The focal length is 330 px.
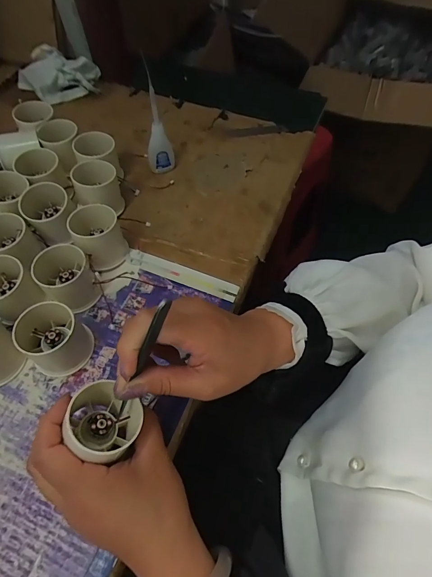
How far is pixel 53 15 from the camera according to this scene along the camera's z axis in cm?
52.3

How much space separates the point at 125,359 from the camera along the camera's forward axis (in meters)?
0.198

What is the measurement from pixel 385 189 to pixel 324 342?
1.305m

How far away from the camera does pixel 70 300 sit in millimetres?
334

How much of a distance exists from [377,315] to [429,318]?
66 mm

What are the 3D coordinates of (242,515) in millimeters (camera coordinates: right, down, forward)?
(22, 186, 270)

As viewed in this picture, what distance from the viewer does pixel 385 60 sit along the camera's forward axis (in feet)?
4.185

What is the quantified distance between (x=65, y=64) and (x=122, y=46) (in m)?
0.114

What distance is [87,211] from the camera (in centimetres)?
36.0

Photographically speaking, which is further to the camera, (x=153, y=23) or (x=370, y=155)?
(x=370, y=155)

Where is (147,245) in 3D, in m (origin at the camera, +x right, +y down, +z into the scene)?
(-0.081, -0.050, 0.389)

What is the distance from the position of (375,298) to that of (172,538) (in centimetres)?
24.3

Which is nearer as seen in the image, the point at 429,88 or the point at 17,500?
the point at 17,500

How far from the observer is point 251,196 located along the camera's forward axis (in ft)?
1.411

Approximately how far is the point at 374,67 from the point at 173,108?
43.66 inches

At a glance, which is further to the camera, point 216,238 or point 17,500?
point 216,238

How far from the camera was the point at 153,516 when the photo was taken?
21.7 centimetres

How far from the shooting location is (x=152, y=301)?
351mm

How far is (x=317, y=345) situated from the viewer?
0.939ft

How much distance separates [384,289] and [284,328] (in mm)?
110

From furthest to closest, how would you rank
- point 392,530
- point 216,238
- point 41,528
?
point 216,238 → point 41,528 → point 392,530

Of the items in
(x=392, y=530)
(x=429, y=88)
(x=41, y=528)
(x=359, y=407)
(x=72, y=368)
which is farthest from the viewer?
(x=429, y=88)

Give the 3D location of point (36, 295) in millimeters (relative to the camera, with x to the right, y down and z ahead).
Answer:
(-176, 7, 323)
